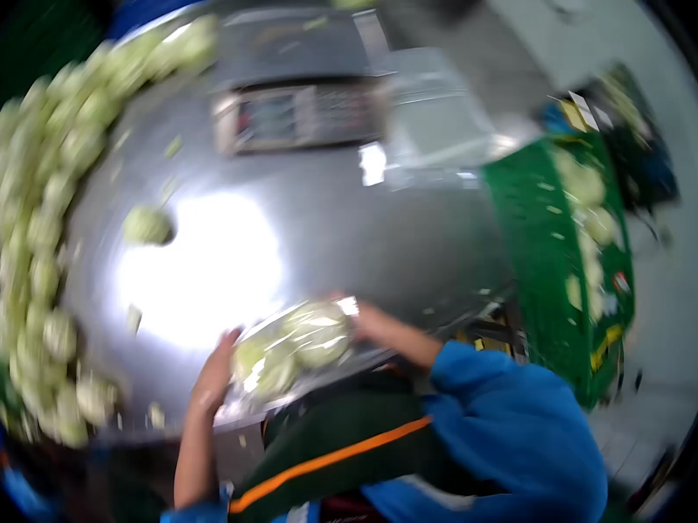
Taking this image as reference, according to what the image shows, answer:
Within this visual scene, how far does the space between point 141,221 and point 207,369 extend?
0.284m

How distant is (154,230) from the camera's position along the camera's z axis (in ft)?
1.281

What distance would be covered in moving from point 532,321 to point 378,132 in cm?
59.1

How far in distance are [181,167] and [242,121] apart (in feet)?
0.546

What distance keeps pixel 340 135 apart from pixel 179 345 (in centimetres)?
54.9

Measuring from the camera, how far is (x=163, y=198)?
0.441 meters

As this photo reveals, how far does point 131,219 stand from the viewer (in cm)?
36.1

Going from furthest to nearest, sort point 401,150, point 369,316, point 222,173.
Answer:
point 401,150
point 222,173
point 369,316

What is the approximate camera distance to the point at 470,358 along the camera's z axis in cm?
34.6

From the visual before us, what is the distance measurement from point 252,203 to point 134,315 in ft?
1.140

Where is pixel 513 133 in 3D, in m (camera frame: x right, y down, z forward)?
(0.575, -0.439, 0.728)

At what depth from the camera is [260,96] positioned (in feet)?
1.337

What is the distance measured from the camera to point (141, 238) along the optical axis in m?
0.378

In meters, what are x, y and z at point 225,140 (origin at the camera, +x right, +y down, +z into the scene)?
(-0.235, -0.231, 0.435)

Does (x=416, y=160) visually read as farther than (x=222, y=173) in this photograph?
Yes

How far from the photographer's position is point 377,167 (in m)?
0.531

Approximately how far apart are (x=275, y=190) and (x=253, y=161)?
0.243 feet

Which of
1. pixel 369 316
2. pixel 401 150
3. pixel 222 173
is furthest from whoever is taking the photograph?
pixel 401 150

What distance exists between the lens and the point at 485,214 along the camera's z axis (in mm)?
597

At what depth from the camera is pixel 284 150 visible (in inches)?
18.81

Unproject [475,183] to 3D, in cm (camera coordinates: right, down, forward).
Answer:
(30.5, -18.5, 57.8)
